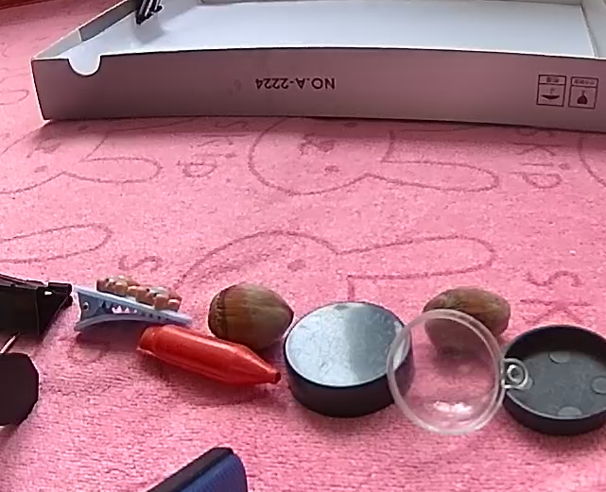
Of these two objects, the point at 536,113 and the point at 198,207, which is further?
the point at 536,113

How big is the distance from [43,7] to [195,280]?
21.68 inches

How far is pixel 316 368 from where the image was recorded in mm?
178

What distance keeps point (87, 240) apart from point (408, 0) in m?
0.325

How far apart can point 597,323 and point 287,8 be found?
15.00 inches

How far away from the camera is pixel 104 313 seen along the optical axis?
209mm

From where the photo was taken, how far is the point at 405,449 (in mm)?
166

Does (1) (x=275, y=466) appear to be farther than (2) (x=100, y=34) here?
No

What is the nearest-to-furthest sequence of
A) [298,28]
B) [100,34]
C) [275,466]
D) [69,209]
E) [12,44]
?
1. [275,466]
2. [69,209]
3. [100,34]
4. [298,28]
5. [12,44]

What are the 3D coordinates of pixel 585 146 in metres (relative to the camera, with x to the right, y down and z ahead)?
(0.120, -0.044, 0.284)

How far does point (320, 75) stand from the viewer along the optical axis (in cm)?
31.3

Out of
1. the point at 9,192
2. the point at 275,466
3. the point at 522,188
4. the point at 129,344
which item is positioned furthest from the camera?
the point at 9,192

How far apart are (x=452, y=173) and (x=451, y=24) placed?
0.665 ft

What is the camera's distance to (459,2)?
0.477 metres

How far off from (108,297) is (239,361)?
50 millimetres

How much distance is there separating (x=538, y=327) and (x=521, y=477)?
45 millimetres

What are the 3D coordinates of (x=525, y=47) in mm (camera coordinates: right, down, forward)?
(126, -119, 390)

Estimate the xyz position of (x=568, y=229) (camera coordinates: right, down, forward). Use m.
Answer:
(0.092, -0.006, 0.233)

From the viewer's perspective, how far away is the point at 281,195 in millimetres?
273

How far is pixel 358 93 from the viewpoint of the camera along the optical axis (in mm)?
314

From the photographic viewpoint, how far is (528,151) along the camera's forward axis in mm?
284

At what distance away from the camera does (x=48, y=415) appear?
190 millimetres

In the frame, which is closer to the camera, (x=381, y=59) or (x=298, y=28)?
(x=381, y=59)
